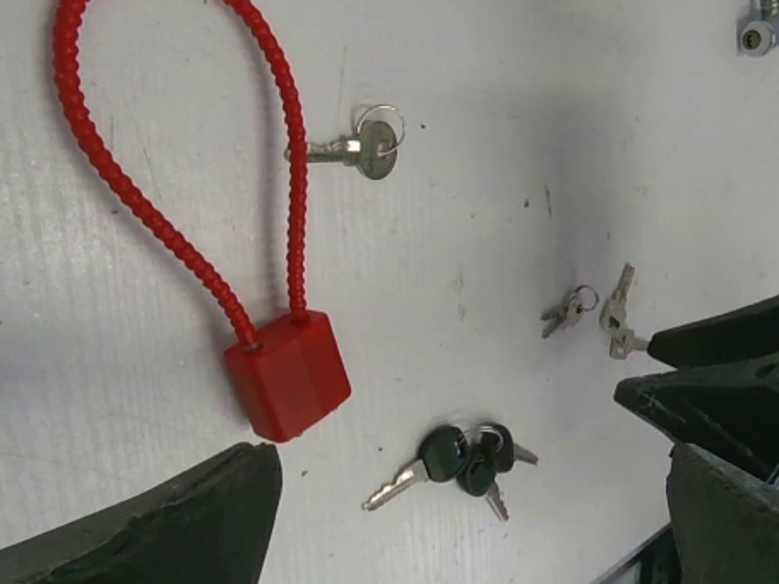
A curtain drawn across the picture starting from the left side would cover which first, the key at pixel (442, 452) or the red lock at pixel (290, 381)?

the red lock

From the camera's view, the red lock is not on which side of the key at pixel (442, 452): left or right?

right

